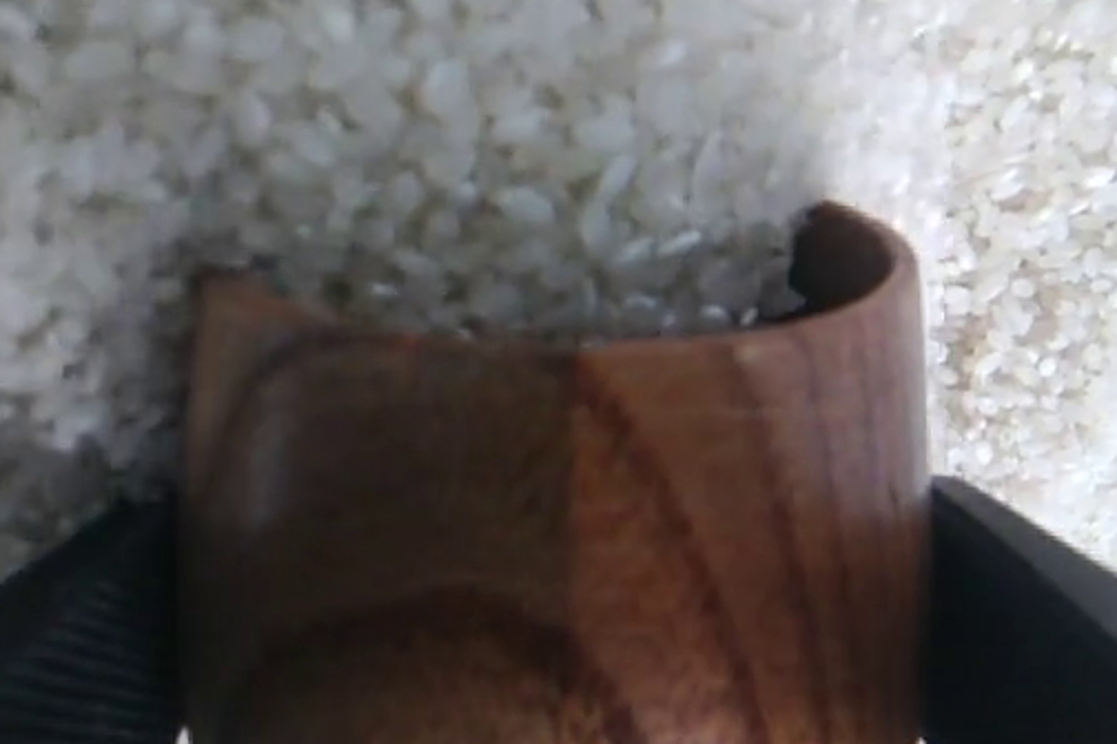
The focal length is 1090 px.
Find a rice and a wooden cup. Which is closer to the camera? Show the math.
Rice: at (479, 78), depth ≈ 10.2 cm
Wooden cup: at (552, 621), depth ≈ 7.8 cm
Depths: 7.8 < 10.2
Closer: wooden cup
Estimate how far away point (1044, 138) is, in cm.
14.7
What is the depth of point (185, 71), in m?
0.093
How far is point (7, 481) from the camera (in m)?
0.104
